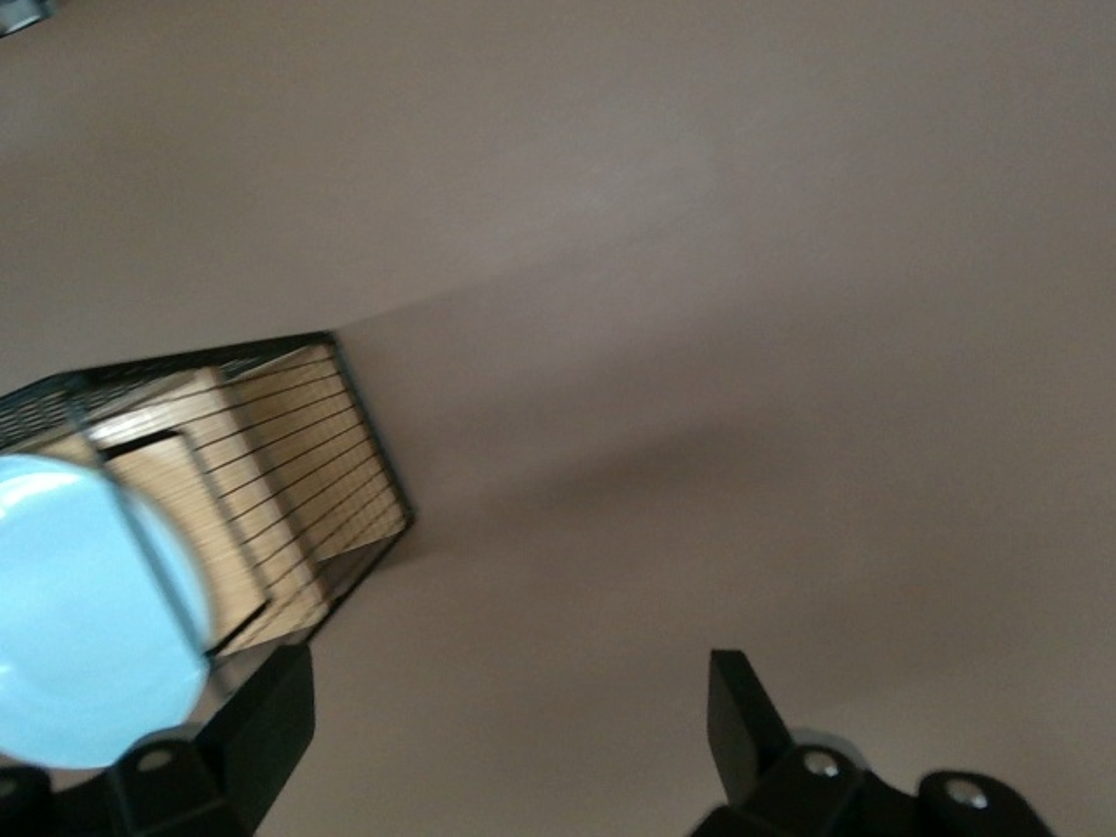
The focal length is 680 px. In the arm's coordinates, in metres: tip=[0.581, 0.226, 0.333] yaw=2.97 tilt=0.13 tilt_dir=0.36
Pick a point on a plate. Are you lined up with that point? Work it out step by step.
Plate: at (102, 653)
Going straight down, the gripper lands at: (596, 416)
Offset right in the image ≈ -0.256 m
Offset up in the image ≈ -0.096 m
Image right, in the arm's axes = (cos(yaw), sin(yaw)) = (cos(2.97), sin(2.97)) = (-0.985, 0.171)
Image up, in the arm's axes = (-sin(yaw), cos(yaw)) = (-0.171, -0.985)
Move = offset right · image right + offset up · image up = -0.256 · (-0.985, 0.171) + (-0.096) · (-0.171, -0.985) = (0.269, 0.051) m
New position = tip + move = (0.581, 0.226) + (0.269, 0.051) = (0.850, 0.277) m
Distance to move = √(0.269² + 0.051²) = 0.274 m
Lined up (within 0.02 m)? 0.274 ≥ 0.02, so no
